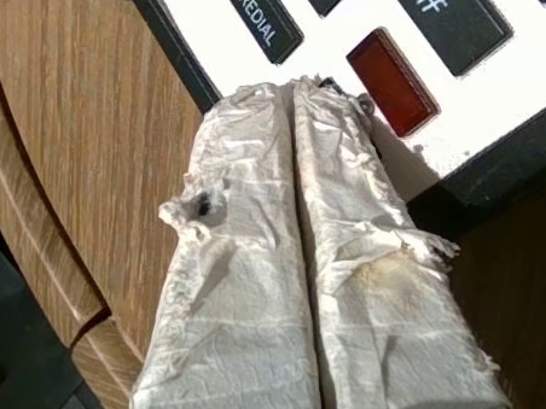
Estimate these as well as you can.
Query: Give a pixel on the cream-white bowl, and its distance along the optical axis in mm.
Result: Not found.
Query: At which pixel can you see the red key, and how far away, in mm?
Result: [393, 80], 117 mm
